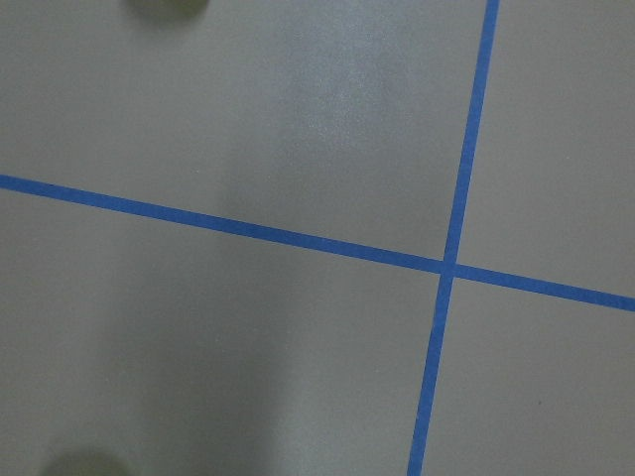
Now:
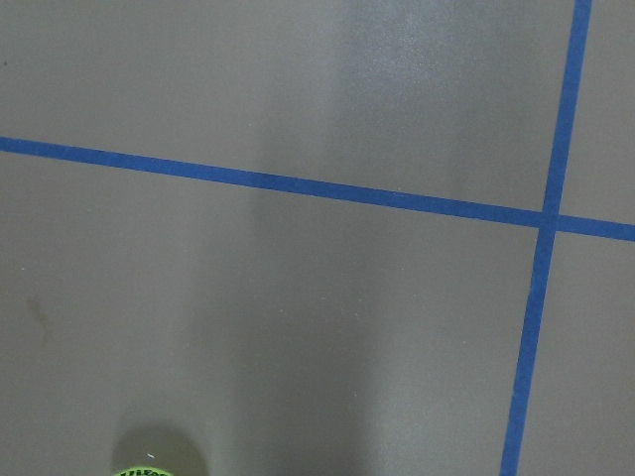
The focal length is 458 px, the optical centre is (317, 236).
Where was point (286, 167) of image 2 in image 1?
[229, 210]
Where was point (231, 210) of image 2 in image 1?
[176, 246]
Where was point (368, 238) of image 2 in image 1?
[299, 277]
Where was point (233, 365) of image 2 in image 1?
[168, 391]
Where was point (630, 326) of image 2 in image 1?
[511, 359]
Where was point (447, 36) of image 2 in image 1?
[371, 111]
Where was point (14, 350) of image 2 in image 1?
out of view
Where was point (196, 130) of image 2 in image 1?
[148, 172]
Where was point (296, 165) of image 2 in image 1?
[238, 209]
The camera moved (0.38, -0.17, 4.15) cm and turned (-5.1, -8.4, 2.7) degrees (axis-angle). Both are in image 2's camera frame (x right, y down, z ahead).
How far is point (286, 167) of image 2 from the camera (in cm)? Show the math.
Same point in image 1: (229, 210)
Lens distortion: small
With the camera's turn undone = (229, 210) rotated by (5.1, 8.4, -2.7) degrees = (295, 172)
Parallax in x = 295 − 286 = 9 px, too small to triangulate
Depth by eye ≈ 30.3 cm
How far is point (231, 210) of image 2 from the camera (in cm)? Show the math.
Same point in image 1: (176, 246)
Lens distortion: small
With the camera's turn undone = (176, 246) rotated by (5.1, 8.4, -2.7) degrees = (246, 210)
Parallax in x = 246 − 231 = 15 px
Pixels from centre = 246 − 317 = -71 px
Depth = (focal length × move right − pixels from centre × move ahead) / parallax = (458 × 0.38 − (-71) × 4.15) / 15 = (174.04 − (-294.65)) / 15 = 468.69 / 15 = 31.2 cm
